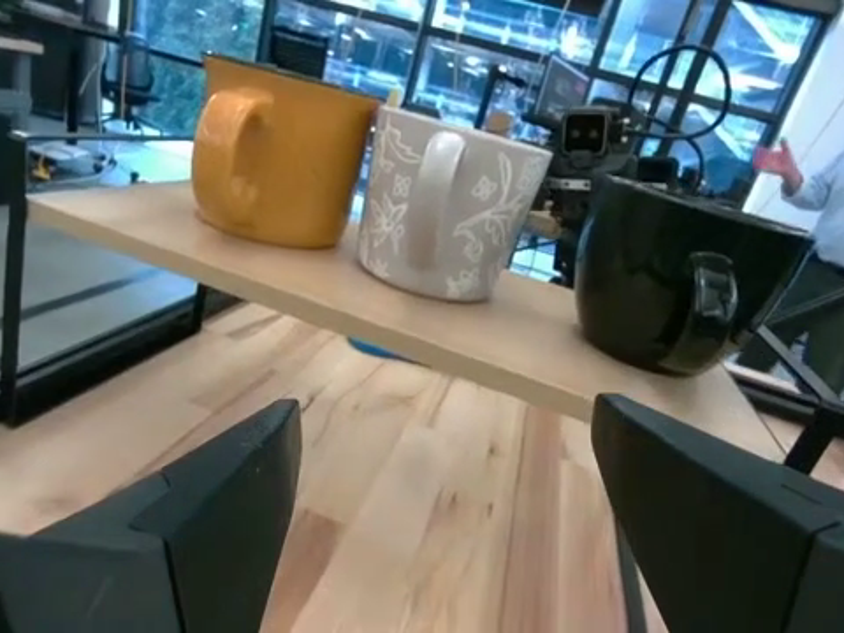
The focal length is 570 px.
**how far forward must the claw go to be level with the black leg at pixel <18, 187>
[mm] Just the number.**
210

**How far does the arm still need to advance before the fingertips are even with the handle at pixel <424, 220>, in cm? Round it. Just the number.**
17

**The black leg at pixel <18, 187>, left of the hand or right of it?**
left

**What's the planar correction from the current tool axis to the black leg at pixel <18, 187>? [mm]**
left by 210, then up by 20

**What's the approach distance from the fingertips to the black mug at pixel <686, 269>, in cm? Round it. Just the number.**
17

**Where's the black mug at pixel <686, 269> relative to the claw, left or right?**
right

